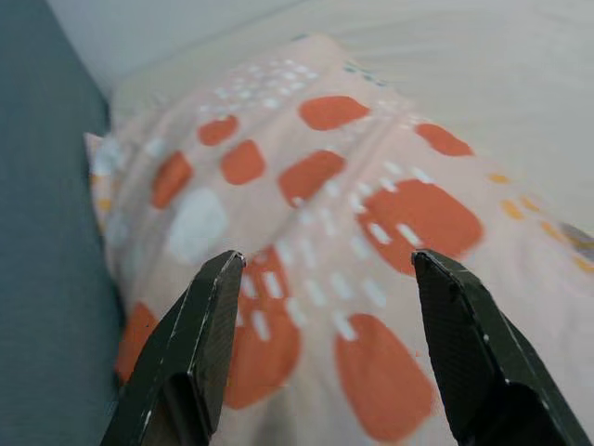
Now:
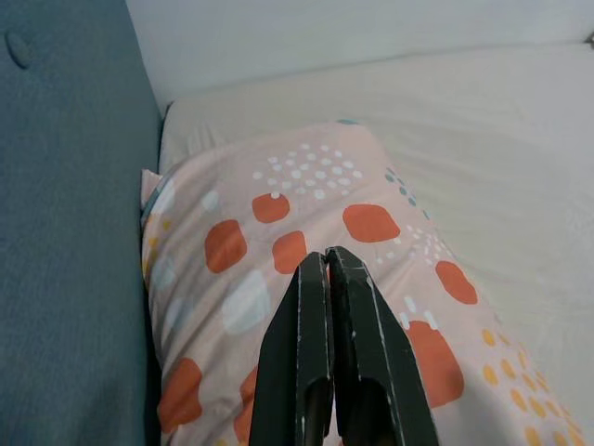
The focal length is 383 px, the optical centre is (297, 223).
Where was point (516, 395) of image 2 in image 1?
[545, 226]
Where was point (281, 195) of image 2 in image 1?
[229, 115]
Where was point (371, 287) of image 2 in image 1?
on the gripper
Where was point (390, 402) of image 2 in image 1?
on the gripper
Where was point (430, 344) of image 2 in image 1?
[424, 198]
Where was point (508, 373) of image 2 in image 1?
[529, 208]
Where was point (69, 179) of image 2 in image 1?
out of view
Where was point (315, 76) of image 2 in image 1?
[262, 31]
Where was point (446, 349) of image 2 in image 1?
[445, 198]
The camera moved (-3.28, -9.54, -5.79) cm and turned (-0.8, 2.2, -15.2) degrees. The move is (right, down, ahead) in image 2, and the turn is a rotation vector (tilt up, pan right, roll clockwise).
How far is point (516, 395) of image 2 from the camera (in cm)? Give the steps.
Match in image 1: (545, 226)
Lens distortion: small
With the camera's turn undone = (545, 226) rotated by (0.8, -2.2, 15.2) degrees = (516, 282)
Disparity in y = 282 - 395 = -113 px
Pixels from centre = 282 - 223 = 59 px
Depth = (focal length * move down - pixels from centre * move ahead) / disparity = (383 * (-9.54) - 59 * (-5.79)) / (-113) = (-3653.82 - (-341.61)) / (-113) = -3312.21 / (-113) = 29.3 cm
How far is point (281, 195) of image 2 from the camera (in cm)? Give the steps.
Match in image 1: (229, 115)
Lens distortion: small
With the camera's turn undone = (229, 115) rotated by (0.8, -2.2, 15.2) degrees = (245, 92)
Disparity in y = 92 - 195 = -103 px
Pixels from centre = 92 - 223 = -131 px
Depth = (focal length * move down - pixels from centre * move ahead) / disparity = (383 * (-9.54) - (-131) * (-5.79)) / (-103) = (-3653.82 - 758.49) / (-103) = -4412.31 / (-103) = 42.8 cm
